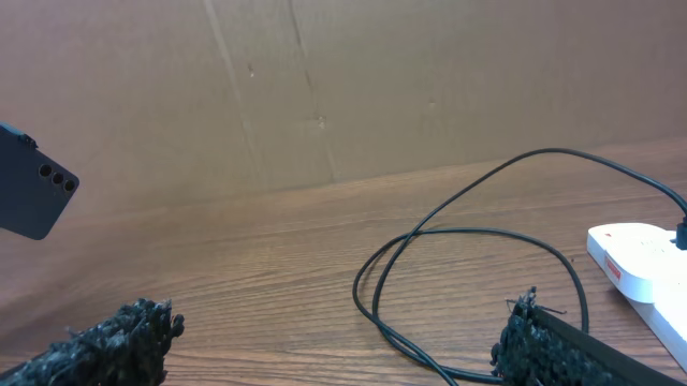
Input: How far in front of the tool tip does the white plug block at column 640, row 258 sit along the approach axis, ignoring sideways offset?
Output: Approx. 14.8 centimeters
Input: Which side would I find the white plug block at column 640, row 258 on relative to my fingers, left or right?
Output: Right
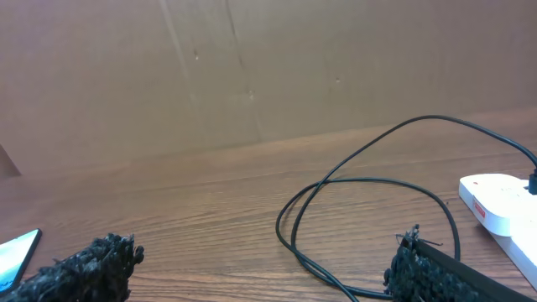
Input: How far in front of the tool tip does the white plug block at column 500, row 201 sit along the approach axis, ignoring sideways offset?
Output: Approx. 14.8 centimeters
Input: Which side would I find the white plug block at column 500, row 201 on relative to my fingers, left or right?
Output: Right
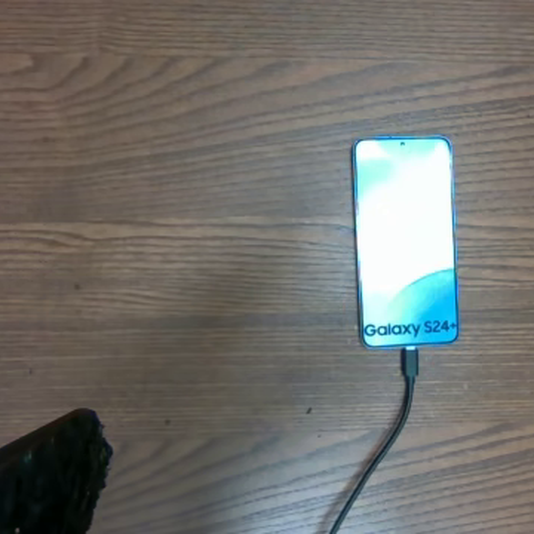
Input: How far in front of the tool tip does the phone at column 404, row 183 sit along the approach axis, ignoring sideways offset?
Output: Approx. 28.3 centimeters
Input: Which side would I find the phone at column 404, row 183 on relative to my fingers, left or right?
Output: Right
